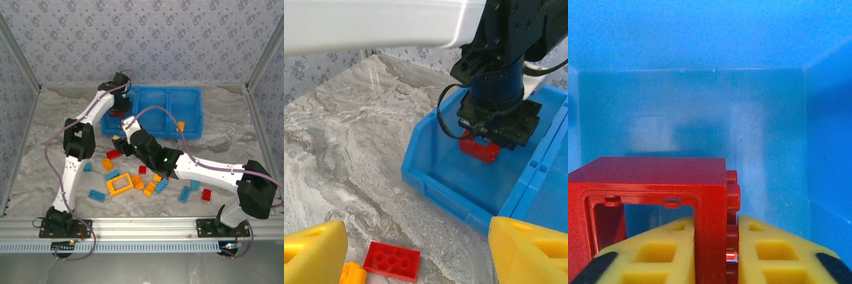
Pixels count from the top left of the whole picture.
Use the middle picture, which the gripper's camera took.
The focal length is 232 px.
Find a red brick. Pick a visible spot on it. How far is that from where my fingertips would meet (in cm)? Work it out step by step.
Where the fingertips would meet: at (417, 229), depth ≈ 9.3 cm
Red brick: at (392, 260), depth ≈ 27.8 cm
Ahead = object depth − fingertip depth = 27.8 − 9.3 = 18.5 cm
Right of the fingertips ≈ -2.8 cm
Down from the fingertips ≈ 10.8 cm
Straight-line distance = √(ahead² + right² + down²) = √(18.5² + (-2.8)² + 10.8²) = 21.6 cm
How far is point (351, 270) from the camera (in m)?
0.26
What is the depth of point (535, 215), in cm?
32.9
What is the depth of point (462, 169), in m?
0.39
